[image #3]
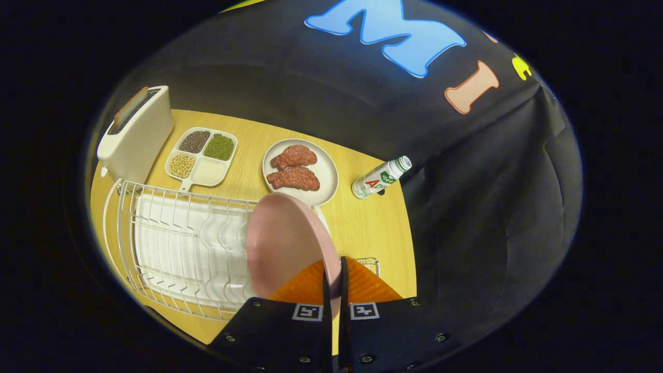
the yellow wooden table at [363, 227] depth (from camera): 469 millimeters
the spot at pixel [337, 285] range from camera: 100 millimeters
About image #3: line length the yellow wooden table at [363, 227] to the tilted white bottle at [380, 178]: 167 millimeters
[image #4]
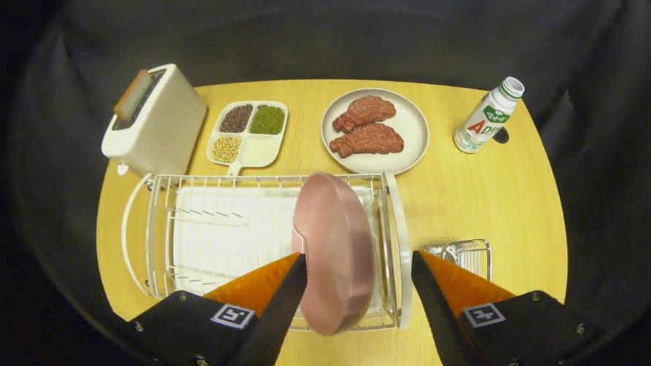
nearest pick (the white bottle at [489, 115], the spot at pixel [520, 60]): the white bottle at [489, 115]
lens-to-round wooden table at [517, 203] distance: 356 millimeters
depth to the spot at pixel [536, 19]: 225 millimeters
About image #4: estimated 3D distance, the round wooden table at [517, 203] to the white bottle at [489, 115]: 218 millimeters
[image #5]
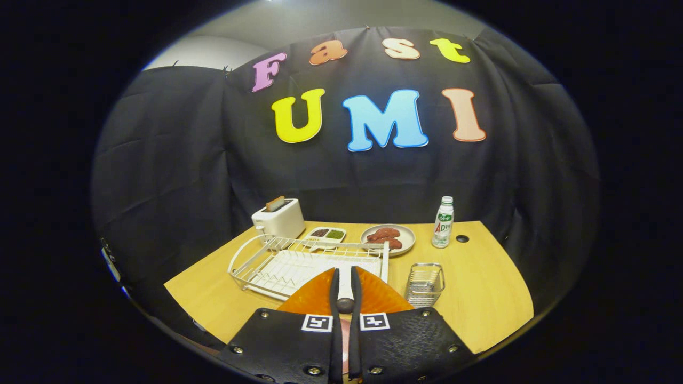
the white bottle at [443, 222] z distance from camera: 493 millimeters
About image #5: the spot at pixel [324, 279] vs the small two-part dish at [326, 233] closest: the spot at pixel [324, 279]
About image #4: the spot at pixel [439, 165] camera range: 410 millimeters
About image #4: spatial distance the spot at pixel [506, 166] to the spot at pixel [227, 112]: 622 millimeters
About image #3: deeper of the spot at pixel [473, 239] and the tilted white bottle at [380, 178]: the spot at pixel [473, 239]
